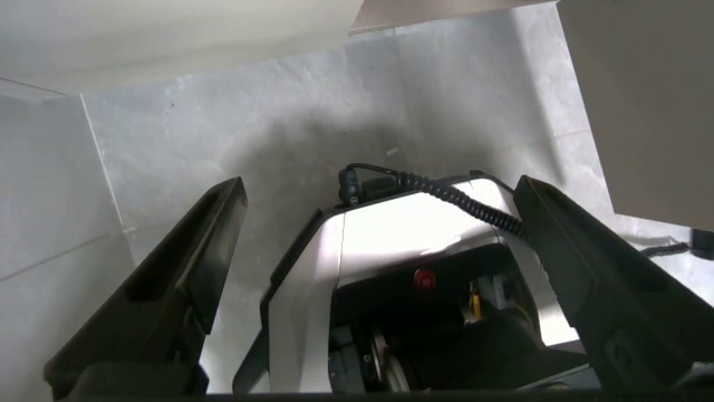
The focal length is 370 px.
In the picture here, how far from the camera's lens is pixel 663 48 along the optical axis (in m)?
0.46

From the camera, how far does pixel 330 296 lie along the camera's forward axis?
48.5 centimetres

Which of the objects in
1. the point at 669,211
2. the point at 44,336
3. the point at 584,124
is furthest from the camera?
the point at 584,124

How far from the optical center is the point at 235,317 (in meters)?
0.75

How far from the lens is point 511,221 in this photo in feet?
1.57

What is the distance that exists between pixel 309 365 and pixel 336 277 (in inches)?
4.79

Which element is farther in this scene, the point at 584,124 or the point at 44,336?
the point at 584,124

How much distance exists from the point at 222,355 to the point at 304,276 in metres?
0.43

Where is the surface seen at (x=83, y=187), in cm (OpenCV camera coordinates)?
(-41.9, -2.6, 55.2)

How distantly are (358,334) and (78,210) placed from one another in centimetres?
44.6

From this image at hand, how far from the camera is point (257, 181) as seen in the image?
0.67 m

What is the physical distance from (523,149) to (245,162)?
558mm

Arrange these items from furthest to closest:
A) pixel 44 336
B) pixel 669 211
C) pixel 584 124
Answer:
pixel 584 124 → pixel 669 211 → pixel 44 336

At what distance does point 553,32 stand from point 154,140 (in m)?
0.76

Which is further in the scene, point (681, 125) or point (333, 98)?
point (333, 98)

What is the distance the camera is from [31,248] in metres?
0.42

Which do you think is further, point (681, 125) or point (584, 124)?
point (584, 124)

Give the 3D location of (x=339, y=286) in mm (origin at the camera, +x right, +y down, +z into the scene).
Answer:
(-23, 110, 486)

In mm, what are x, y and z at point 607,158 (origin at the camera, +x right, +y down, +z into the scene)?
(428, -78, 616)

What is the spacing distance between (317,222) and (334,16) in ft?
0.80

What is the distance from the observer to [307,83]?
64.3 centimetres

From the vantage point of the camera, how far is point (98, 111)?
0.59 metres

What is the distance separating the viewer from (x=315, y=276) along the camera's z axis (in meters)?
0.48
